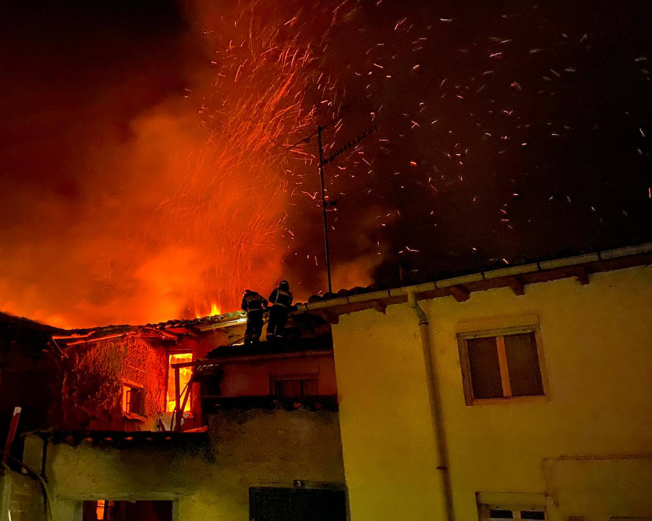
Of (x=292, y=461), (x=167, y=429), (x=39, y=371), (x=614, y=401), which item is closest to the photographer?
(x=614, y=401)

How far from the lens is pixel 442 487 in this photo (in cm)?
853

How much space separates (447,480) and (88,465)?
6668 mm

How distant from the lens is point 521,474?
827 cm

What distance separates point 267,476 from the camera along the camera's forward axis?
9875 millimetres

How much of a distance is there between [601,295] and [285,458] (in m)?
5.95

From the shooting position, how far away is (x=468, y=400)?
8.88 m

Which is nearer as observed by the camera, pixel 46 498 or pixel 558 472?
pixel 558 472

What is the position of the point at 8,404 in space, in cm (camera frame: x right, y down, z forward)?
(-697, 317, 1211)

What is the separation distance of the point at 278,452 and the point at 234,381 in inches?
127

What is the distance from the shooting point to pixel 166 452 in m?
10.4

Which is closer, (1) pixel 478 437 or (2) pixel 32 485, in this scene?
(1) pixel 478 437

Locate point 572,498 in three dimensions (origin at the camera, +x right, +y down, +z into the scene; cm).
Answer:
(357, 345, 797)

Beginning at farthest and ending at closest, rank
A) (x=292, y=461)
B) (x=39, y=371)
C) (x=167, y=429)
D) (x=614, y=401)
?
(x=167, y=429) → (x=39, y=371) → (x=292, y=461) → (x=614, y=401)

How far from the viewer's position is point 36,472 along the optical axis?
1035 centimetres

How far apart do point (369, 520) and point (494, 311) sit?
402cm

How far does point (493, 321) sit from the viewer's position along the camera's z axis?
895 centimetres

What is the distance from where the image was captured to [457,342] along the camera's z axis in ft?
29.8

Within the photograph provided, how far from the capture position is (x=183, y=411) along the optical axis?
616 inches

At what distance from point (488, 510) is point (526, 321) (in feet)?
9.73

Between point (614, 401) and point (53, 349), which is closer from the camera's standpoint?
point (614, 401)

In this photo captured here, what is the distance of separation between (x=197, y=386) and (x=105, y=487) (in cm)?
544

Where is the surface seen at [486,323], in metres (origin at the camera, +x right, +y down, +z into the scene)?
(2.61, 1.02, 8.98)
